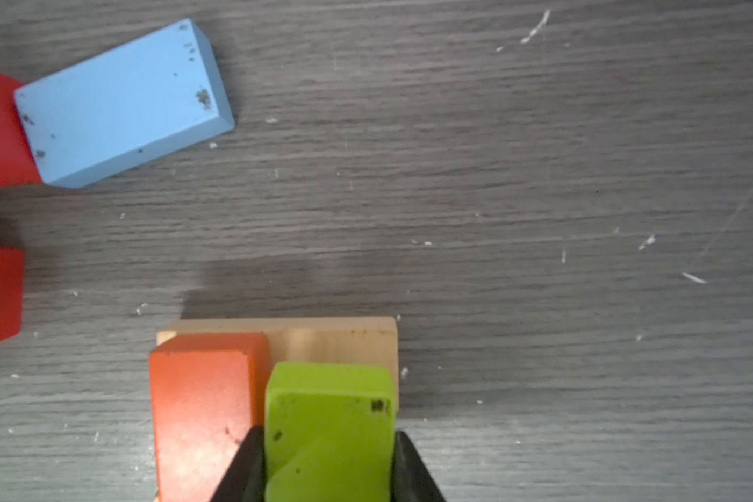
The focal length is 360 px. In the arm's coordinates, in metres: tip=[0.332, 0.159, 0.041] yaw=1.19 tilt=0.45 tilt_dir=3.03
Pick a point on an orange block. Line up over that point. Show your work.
Orange block: at (201, 419)
Spot straight below the gripper: (338, 445)
Error right in the image ≈ -0.036 m
Error up in the image ≈ 0.005 m
Image right, in the arm's axes = (cos(yaw), sin(yaw)) = (cos(1.19), sin(1.19)) = (0.372, 0.928)
Image up, in the arm's axes = (-sin(yaw), cos(yaw)) = (-0.928, 0.372)
Move = error right · image right + error up · image up = -0.036 · (0.372, 0.928) + 0.005 · (-0.928, 0.372) = (-0.018, -0.032) m
New position = tip + move = (0.332, 0.159) + (-0.018, -0.032) = (0.314, 0.127) m
Length of the move = √((-0.018)² + (-0.032)²) = 0.037 m
Lined up before moving (within 0.02 m)? 0.037 ≥ 0.02, so no
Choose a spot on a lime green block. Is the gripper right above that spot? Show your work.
Lime green block: at (326, 391)
Spot straight below the gripper: (338, 445)
Error right in the image ≈ -0.001 m
Error up in the image ≈ 0.019 m
Image right, in the arm's axes = (cos(yaw), sin(yaw)) = (cos(1.19), sin(1.19)) = (0.372, 0.928)
Image up, in the arm's axes = (-sin(yaw), cos(yaw)) = (-0.928, 0.372)
Move = error right · image right + error up · image up = -0.001 · (0.372, 0.928) + 0.019 · (-0.928, 0.372) = (-0.018, 0.006) m
New position = tip + move = (0.332, 0.159) + (-0.018, 0.006) = (0.314, 0.165) m
Length of the move = √((-0.018)² + 0.006²) = 0.019 m
Lined up (within 0.02 m)? 0.019 < 0.02, so yes
